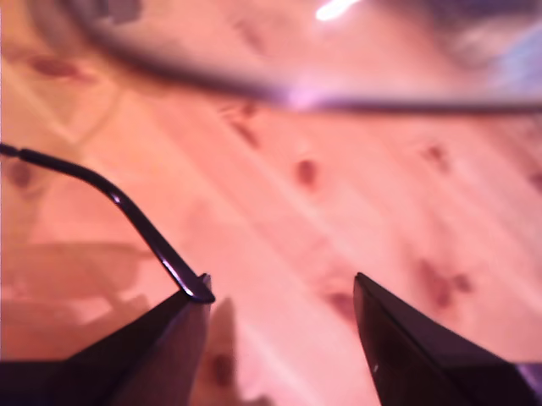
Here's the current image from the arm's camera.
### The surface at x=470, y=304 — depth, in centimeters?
31.3 centimeters.

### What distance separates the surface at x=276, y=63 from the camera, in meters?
0.359 meters.

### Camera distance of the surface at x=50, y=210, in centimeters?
22.4 centimeters.

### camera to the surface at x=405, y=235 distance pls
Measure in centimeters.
32.0 centimeters.

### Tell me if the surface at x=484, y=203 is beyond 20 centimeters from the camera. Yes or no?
Yes.

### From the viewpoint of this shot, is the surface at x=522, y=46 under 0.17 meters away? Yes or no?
No.

